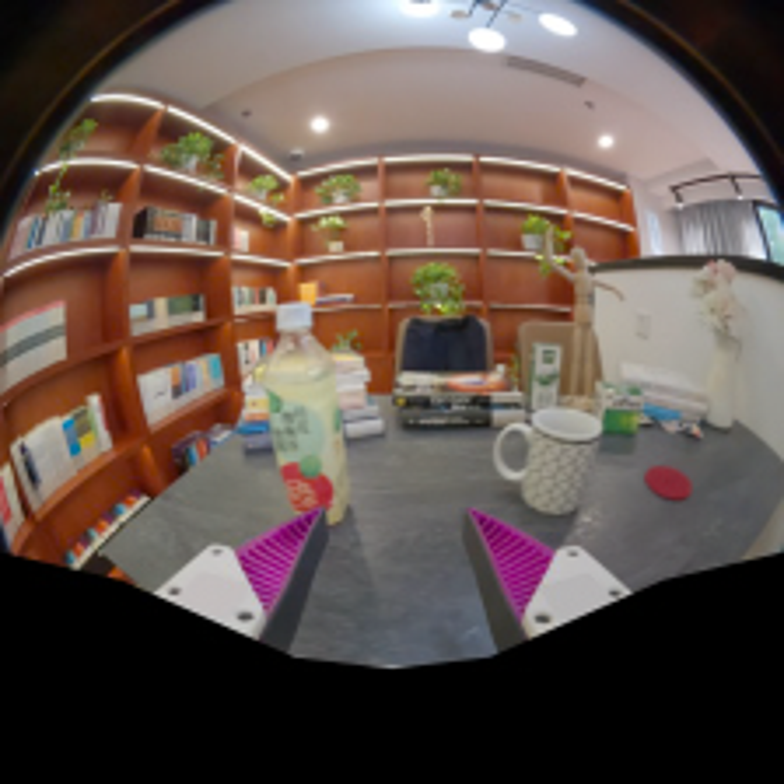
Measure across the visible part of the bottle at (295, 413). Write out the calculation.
Real size ≈ 6.1 cm
Opposite edges: (269, 417), (338, 407)
Size in pixels = sqrt((338 - 269)^2 + (417 - 407)^2) = 70 px
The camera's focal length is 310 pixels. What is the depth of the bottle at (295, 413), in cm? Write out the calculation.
Distance = focal length * real size / size in pixels = 310 * 6.1 / 70 = 27.0 cm
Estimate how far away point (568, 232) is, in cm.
189.3
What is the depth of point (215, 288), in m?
1.65
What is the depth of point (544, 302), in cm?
234.5
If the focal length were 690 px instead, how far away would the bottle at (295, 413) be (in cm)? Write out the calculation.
Distance = focal length * real size / size in pixels = 690 * 6.1 / 70 = 60.1 cm
